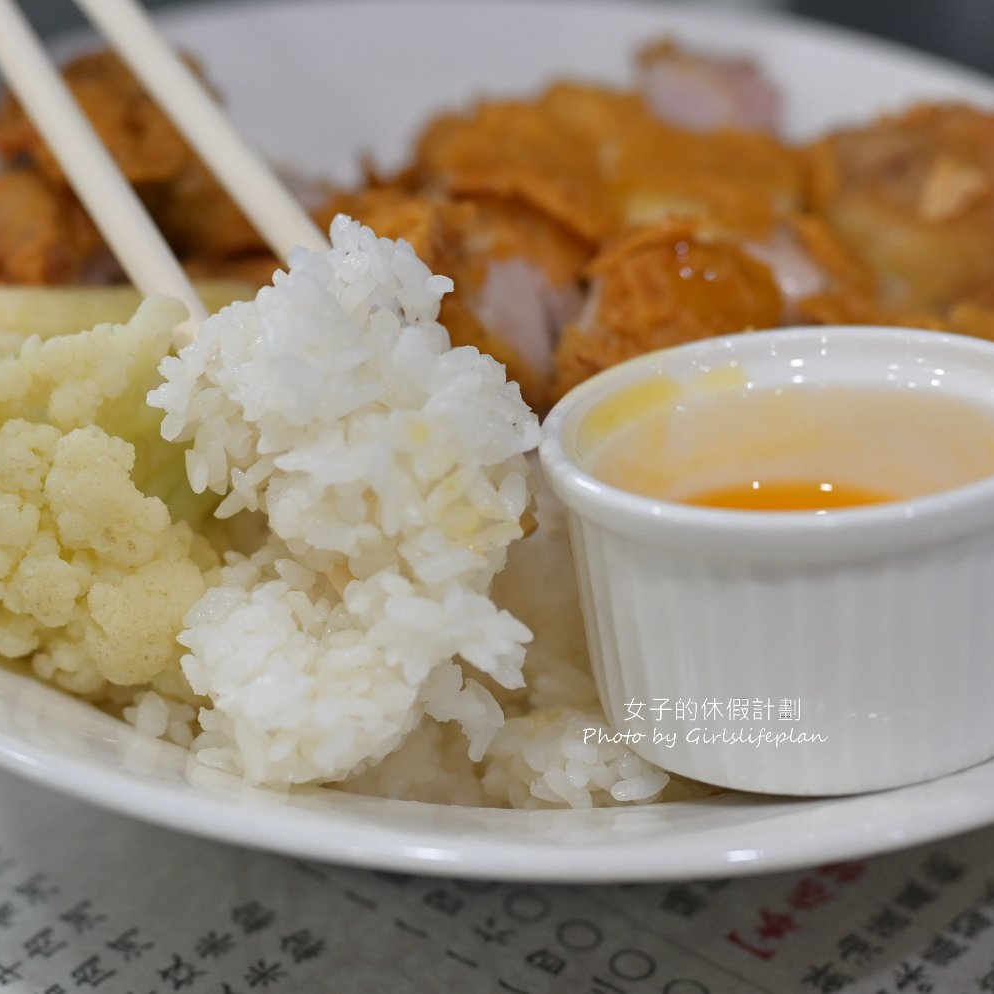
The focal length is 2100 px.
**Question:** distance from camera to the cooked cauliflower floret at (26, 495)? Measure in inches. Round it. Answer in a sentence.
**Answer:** From the viewpoint of this photo, the cooked cauliflower floret at (26, 495) is 10 in away.

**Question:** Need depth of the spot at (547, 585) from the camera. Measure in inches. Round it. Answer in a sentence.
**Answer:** Seen from the camera, the spot at (547, 585) lies at a depth of 11 in.

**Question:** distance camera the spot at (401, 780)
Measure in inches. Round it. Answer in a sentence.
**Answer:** The distance from the camera to the spot at (401, 780) is 10 in.

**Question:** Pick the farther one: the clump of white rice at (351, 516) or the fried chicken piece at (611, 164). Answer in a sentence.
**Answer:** Out of the clump of white rice at (351, 516) and the fried chicken piece at (611, 164), the one further from the camera is the fried chicken piece.

